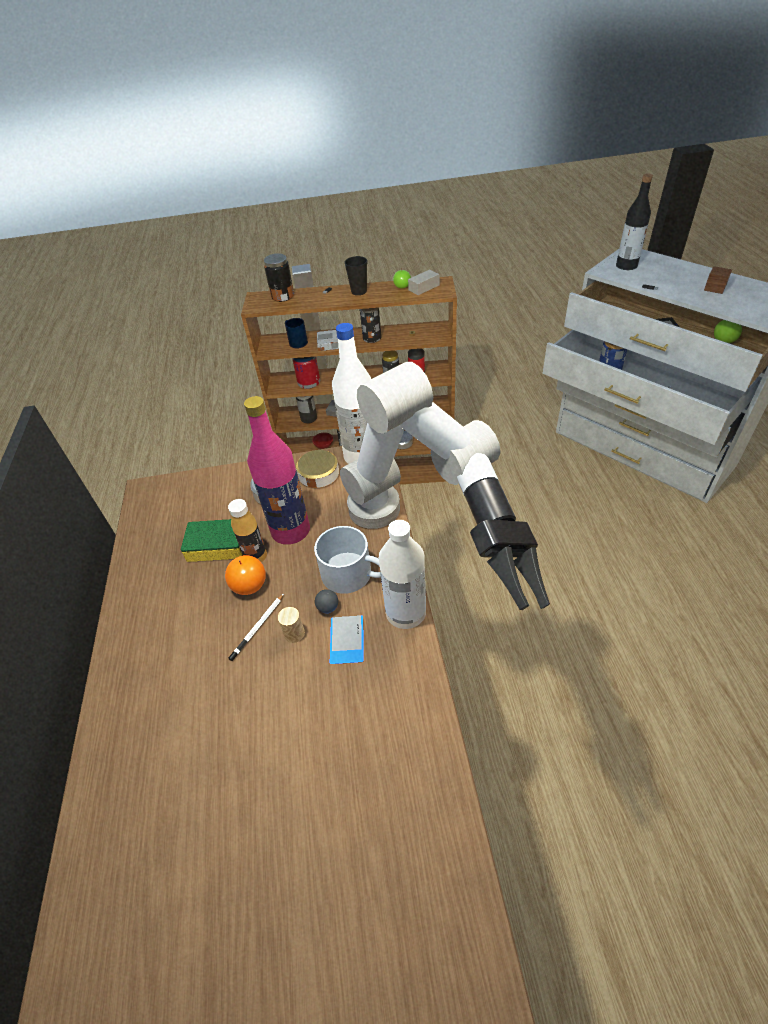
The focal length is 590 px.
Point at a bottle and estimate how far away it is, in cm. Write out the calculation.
Pixel: (275, 478)
Edges: (252, 476), (294, 463)
Size in pixels = √((294 - 252)² + (476 - 463)²) = 44 px
Physical size ≈ 7.3 cm
Depth = focal length × physical size / size in pixels = 590 × 7.3 / 44 = 97.9 cm
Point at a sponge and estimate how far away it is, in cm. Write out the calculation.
Pixel: (210, 541)
Edges: (182, 542), (235, 538)
Size in pixels = √((235 - 182)² + (542 - 538)²) = 53 px
Physical size ≈ 9.8 cm
Depth = focal length × physical size / size in pixels = 590 × 9.8 / 53 = 109.1 cm
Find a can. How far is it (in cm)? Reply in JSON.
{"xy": [317, 468], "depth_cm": 119.3}
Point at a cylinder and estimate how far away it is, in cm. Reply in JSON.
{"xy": [291, 624], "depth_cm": 92.7}
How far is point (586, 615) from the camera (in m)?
2.038
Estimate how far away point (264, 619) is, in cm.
99.3
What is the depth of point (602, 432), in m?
2.486
